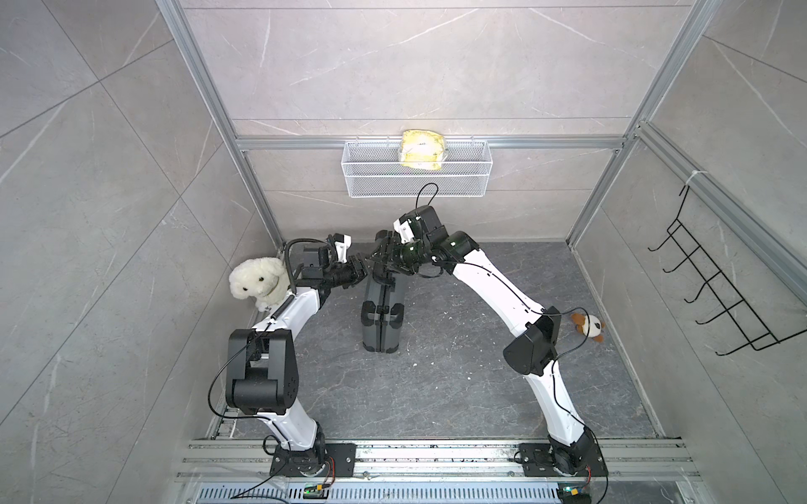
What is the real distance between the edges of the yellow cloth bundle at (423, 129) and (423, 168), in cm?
10.6
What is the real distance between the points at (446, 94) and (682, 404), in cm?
101.8
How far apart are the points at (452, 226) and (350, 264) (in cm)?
53.8
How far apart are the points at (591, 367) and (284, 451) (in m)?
0.847
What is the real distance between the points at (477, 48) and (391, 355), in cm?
85.9
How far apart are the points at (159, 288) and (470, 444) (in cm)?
82.9
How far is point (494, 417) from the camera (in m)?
0.820
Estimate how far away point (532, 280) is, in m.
1.118
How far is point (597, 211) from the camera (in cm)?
112.5
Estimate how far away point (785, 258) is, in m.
0.538
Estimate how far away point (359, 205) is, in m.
1.128
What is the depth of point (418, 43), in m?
0.746
